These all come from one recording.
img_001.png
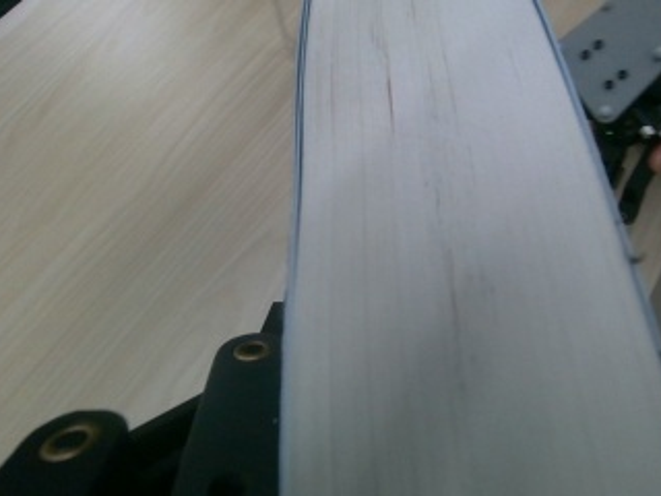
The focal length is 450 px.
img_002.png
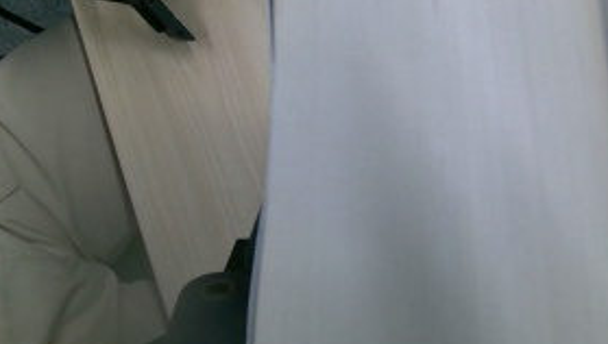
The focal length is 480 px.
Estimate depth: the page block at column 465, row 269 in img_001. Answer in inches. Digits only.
2.7

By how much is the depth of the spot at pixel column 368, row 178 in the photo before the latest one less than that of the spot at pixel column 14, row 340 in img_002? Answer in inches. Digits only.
10.3

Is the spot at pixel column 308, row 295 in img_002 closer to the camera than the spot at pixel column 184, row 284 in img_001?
Yes.

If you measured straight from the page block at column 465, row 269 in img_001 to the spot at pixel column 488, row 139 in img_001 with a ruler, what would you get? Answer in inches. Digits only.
1.0

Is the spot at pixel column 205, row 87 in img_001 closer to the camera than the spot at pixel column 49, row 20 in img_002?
Yes.

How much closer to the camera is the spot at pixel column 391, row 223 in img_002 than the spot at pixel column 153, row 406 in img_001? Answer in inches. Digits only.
9.9

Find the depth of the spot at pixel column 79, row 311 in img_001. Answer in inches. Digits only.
13.4

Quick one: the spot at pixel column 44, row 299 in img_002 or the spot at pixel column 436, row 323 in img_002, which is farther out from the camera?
spot at pixel column 44, row 299 in img_002

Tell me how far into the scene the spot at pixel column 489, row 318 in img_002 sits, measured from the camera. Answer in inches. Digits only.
2.4

